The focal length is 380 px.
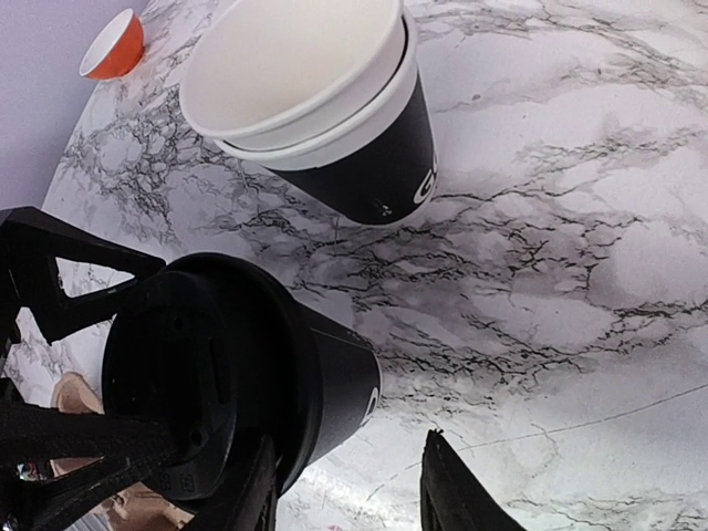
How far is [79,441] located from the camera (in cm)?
7.0

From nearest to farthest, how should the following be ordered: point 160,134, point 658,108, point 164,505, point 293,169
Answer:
point 293,169 < point 658,108 < point 164,505 < point 160,134

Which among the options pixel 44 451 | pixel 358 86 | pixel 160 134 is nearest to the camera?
pixel 44 451

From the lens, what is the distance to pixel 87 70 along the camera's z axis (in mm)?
415

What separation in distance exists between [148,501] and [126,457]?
20.1 cm

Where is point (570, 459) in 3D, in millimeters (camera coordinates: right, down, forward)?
(111, 97, 147)

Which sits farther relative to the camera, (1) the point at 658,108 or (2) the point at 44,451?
(1) the point at 658,108

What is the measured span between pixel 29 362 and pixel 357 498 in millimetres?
475

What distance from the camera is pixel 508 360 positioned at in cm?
17.4

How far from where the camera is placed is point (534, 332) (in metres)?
0.172

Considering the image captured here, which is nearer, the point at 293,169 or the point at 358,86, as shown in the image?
the point at 358,86

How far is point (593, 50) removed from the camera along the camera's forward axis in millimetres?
190

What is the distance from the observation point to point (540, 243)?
0.595 feet

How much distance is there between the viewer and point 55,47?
1.436ft

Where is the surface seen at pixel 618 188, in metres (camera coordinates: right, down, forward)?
(0.149, -0.040, 0.168)

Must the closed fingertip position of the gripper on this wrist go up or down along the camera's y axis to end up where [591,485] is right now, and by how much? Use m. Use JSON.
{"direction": "down", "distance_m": 0.058}

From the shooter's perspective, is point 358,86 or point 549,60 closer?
point 358,86

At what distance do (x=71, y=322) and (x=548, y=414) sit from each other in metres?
0.238

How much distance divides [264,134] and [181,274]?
4.8 centimetres

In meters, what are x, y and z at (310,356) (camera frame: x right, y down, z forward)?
(-0.010, 0.027, 0.107)

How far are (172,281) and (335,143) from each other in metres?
0.067

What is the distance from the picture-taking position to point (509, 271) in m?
0.185

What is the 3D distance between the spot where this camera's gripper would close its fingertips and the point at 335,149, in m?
0.094

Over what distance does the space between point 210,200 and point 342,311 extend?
0.146 metres

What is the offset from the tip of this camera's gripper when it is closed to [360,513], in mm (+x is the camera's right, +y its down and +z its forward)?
(7, 88, 87)

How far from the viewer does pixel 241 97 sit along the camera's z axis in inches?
5.79

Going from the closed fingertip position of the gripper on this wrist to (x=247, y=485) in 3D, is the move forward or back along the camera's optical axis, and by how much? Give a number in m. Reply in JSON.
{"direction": "back", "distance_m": 0.024}
